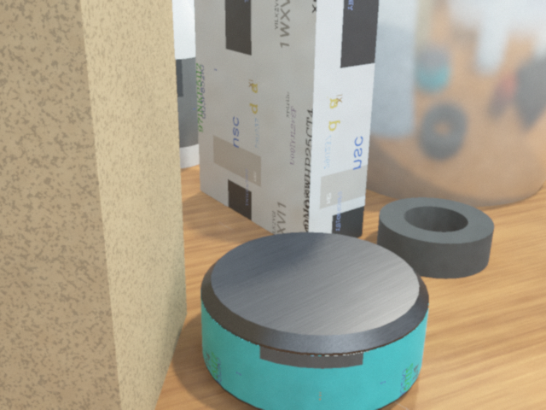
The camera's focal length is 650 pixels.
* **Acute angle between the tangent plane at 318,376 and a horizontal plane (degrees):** 90
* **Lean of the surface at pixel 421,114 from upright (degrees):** 13
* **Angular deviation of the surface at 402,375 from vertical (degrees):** 0
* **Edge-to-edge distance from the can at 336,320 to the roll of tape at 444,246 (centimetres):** 4
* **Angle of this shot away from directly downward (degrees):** 67
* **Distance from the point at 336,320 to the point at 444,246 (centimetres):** 11
